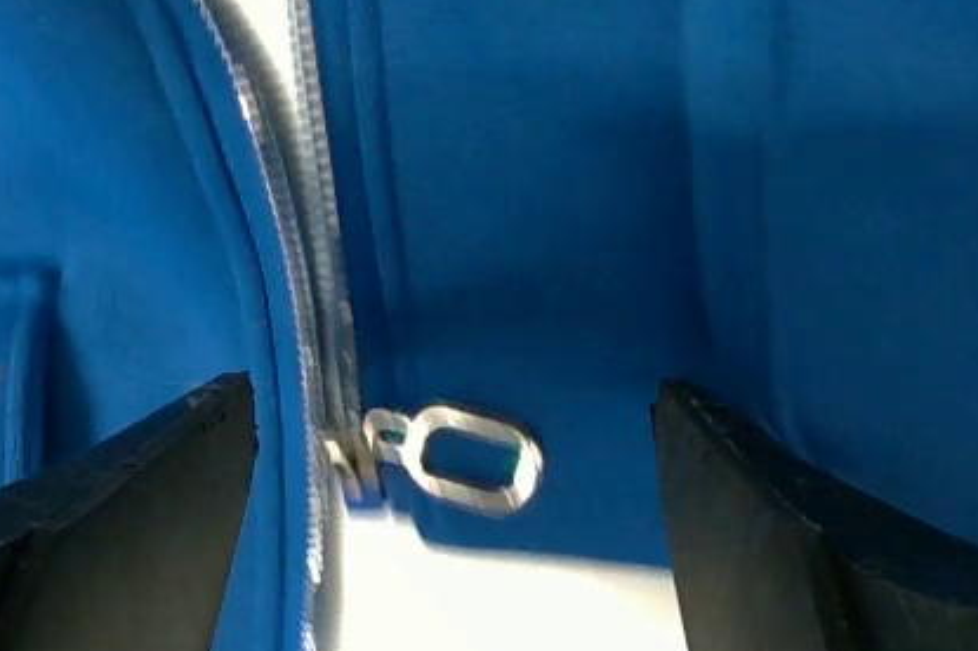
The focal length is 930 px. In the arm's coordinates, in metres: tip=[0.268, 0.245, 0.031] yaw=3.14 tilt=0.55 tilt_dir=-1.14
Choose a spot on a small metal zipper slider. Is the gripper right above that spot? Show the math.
Small metal zipper slider: at (397, 437)
Where the gripper would land: (471, 371)
Offset right in the picture ≈ -0.014 m
Offset up in the picture ≈ -0.015 m
Picture right, in the arm's axes = (cos(yaw), sin(yaw)) = (cos(3.14), sin(3.14)) = (-1.000, 0.002)
Picture up, in the arm's axes = (-sin(yaw), cos(yaw)) = (-0.002, -1.000)
Move = offset right · picture right + offset up · picture up = -0.014 · (-1.000, 0.002) + (-0.015) · (-0.002, -1.000) = (0.014, 0.015) m
Goal = tip + move = (0.268, 0.245) + (0.014, 0.015) = (0.282, 0.260) m
Length of the move = √(0.014² + 0.015²) = 0.021 m
Lined up (within 0.02 m)? 0.021 ≥ 0.02, so no
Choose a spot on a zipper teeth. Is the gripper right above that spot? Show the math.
Zipper teeth: at (316, 642)
Where the gripper would land: (471, 371)
Offset right in the picture ≈ -0.035 m
Offset up in the picture ≈ -0.069 m
Picture right, in the arm's axes = (cos(yaw), sin(yaw)) = (cos(3.14), sin(3.14)) = (-1.000, 0.002)
Picture up, in the arm's axes = (-sin(yaw), cos(yaw)) = (-0.002, -1.000)
Move = offset right · picture right + offset up · picture up = -0.035 · (-1.000, 0.002) + (-0.069) · (-0.002, -1.000) = (0.035, 0.069) m
Goal = tip + move = (0.268, 0.245) + (0.035, 0.069) = (0.303, 0.314) m
Length of the move = √(0.035² + 0.069²) = 0.077 m
Lined up (within 0.02 m)? 0.077 ≥ 0.02, so no
